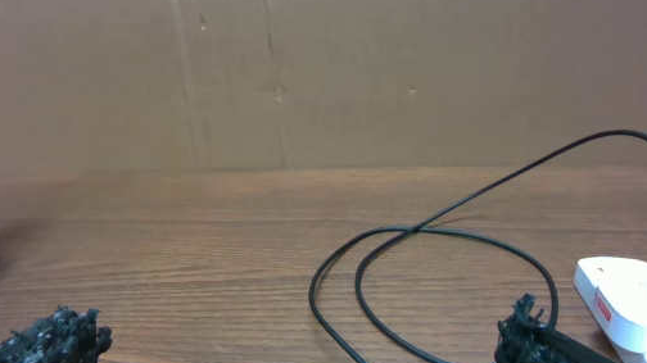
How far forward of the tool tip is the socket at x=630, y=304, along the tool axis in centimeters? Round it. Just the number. 14
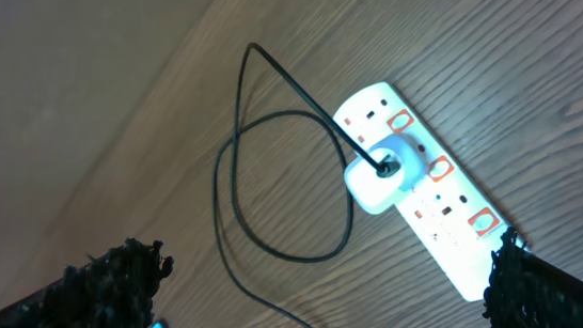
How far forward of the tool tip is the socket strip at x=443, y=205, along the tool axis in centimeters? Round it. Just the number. 17
